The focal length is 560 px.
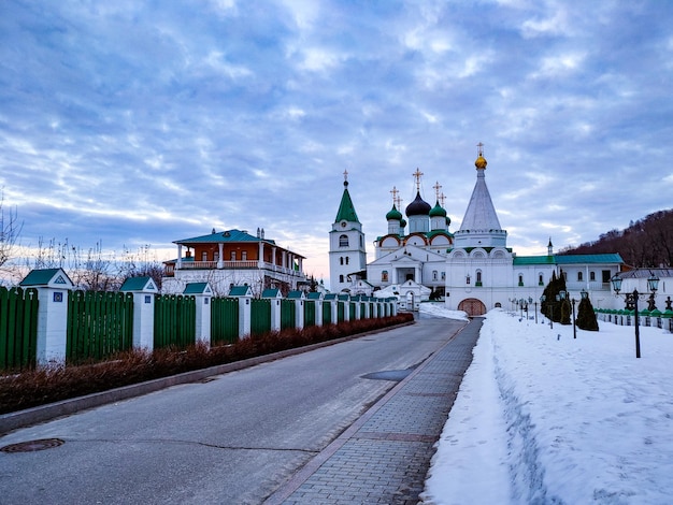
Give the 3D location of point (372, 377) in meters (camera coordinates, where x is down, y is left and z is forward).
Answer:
(2.69, -0.77, 12.05)

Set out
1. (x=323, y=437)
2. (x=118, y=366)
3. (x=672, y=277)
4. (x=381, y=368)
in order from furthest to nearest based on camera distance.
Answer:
(x=672, y=277) > (x=381, y=368) > (x=118, y=366) > (x=323, y=437)

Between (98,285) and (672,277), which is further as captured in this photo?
(672,277)

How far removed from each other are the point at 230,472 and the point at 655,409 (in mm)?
4024

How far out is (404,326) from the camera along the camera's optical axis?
127ft

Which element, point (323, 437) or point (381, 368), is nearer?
point (323, 437)

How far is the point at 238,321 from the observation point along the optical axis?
53.8ft

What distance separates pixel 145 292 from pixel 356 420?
6295 mm

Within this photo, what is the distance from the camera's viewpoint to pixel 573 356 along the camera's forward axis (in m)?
11.0

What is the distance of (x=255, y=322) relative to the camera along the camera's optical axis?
17.7 meters

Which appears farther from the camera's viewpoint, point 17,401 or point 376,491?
point 17,401

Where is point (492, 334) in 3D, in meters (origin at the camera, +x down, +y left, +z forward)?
(3.27, -6.22, 22.31)

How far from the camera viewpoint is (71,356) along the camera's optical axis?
9.81 metres

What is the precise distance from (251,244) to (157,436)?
44860mm

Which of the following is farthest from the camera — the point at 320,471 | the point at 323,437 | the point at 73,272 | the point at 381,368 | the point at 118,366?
the point at 73,272

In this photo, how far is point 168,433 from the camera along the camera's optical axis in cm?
675

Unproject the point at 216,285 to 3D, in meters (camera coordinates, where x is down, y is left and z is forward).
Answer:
(2.41, 8.80, 41.19)

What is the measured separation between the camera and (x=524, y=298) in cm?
6569

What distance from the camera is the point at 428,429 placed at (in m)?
7.05

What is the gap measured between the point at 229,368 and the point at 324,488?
8.58m

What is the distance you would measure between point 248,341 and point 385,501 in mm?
10895

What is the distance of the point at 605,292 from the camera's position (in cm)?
6544

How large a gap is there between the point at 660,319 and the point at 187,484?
27536 mm
